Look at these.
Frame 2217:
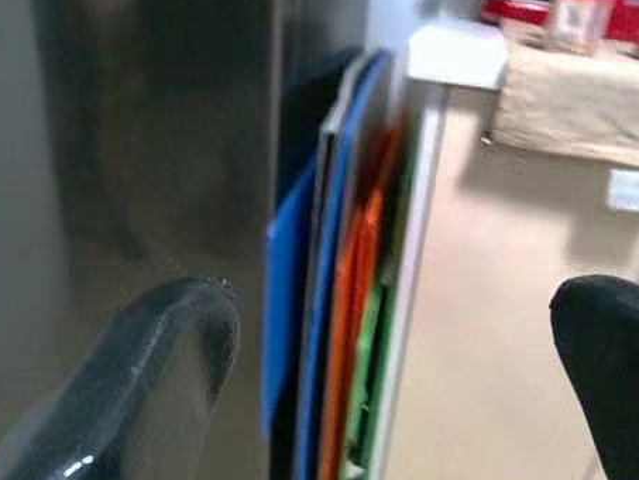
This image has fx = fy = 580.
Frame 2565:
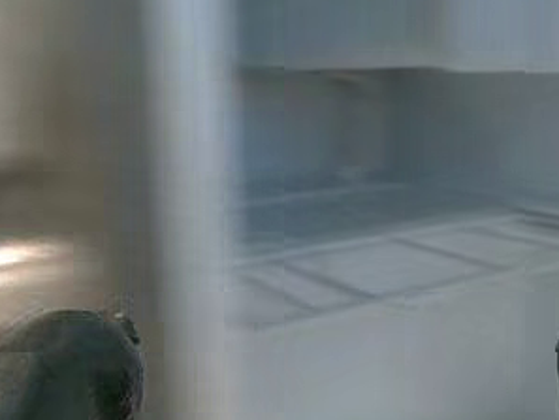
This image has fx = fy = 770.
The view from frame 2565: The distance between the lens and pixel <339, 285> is 383 mm.
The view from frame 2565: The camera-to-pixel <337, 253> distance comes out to 440 mm.
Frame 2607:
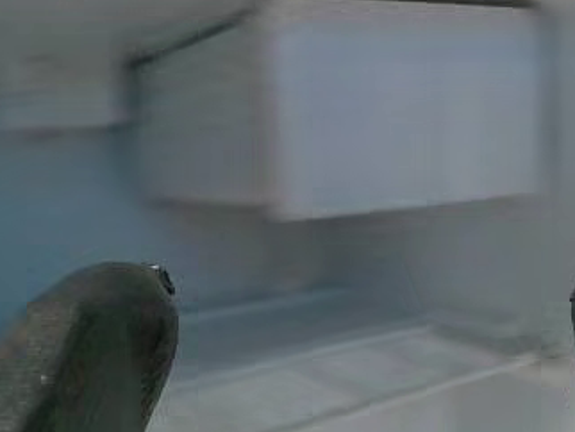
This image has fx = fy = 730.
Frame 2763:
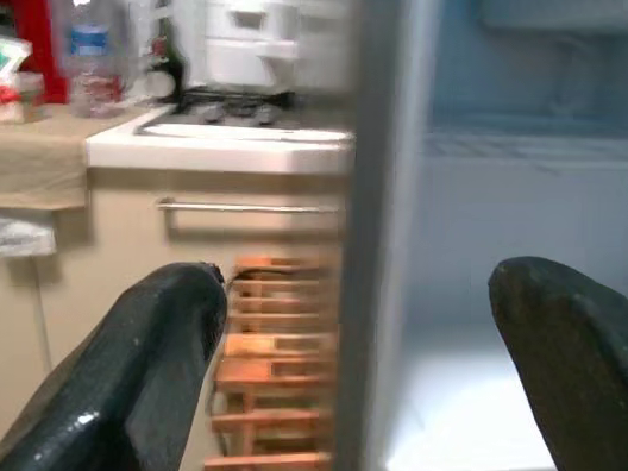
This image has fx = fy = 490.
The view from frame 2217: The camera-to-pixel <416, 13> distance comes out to 1037 mm.
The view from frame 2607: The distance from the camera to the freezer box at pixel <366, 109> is 338 mm.
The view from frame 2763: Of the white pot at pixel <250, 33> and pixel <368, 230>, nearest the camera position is pixel <368, 230>.
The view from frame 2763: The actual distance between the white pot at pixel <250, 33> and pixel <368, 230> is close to 731 mm.
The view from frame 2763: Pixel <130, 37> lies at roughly 979 mm from the camera.
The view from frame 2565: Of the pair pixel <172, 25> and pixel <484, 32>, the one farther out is pixel <484, 32>.
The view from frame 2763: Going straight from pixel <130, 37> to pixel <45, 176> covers 486 mm.
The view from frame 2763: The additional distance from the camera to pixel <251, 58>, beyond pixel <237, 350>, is 406 mm.
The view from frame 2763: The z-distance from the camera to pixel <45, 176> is 621 mm.
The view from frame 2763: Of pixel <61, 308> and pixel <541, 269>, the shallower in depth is pixel <541, 269>.
